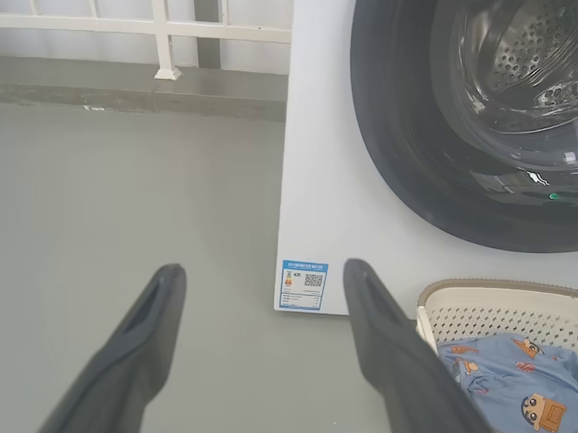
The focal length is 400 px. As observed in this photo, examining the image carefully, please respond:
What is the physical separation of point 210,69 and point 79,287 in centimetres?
84.6

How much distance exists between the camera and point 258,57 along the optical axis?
1.211m

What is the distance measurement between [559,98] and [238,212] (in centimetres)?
58.6

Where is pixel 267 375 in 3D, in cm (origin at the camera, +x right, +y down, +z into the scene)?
(-3.1, 22.6, 58.0)

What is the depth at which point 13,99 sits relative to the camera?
3.725 ft

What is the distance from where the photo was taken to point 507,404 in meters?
0.494

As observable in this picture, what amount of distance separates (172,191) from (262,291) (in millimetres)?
344

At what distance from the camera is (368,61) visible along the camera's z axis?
36.5 cm

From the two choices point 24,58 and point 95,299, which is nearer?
point 95,299

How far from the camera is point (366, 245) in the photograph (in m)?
0.545

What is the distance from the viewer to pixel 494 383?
0.522 meters

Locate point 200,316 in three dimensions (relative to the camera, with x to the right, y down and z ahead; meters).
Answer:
(-0.143, 0.161, 0.645)

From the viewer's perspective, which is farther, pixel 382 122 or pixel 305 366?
pixel 305 366

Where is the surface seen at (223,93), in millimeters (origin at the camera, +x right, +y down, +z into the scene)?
(-190, -355, 1146)

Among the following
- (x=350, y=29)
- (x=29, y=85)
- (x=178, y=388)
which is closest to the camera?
(x=350, y=29)

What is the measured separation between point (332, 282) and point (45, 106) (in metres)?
1.069

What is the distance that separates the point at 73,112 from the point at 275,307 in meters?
0.925

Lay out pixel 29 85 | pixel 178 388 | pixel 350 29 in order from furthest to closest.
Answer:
1. pixel 29 85
2. pixel 178 388
3. pixel 350 29

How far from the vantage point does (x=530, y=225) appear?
46.8 centimetres

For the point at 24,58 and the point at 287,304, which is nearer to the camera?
the point at 287,304

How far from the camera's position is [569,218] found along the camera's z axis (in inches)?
18.09

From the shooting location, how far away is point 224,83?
1.198m

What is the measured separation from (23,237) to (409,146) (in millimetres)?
720
